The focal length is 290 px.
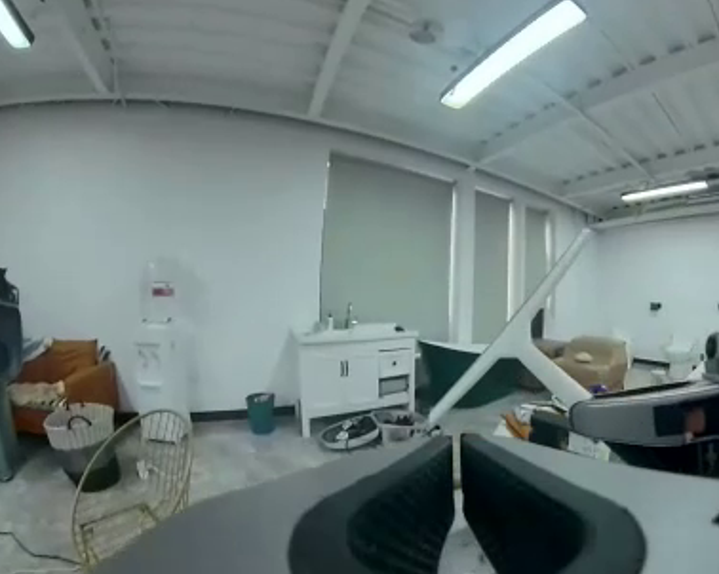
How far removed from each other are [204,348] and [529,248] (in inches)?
159.50

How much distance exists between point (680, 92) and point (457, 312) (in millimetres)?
3132

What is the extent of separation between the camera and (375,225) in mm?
2974

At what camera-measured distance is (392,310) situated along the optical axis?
3.027 metres

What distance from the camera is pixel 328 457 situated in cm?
184.9

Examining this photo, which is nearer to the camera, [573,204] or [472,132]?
[472,132]

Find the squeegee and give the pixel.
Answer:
[522,341]

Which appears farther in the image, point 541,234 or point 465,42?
point 541,234

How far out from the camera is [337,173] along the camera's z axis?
2842mm

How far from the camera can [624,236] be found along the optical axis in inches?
132.83

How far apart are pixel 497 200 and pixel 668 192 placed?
2228 mm

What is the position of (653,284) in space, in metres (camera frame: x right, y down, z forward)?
(4.437, -0.053, 2.921)

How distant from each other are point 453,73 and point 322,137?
1.396 meters

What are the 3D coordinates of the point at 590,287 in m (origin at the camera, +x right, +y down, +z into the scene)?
(3.953, 0.013, 3.911)

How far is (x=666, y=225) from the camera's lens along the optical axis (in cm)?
269.1

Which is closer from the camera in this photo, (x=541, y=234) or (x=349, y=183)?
(x=349, y=183)

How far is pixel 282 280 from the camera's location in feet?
8.679

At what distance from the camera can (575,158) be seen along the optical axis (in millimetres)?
2618
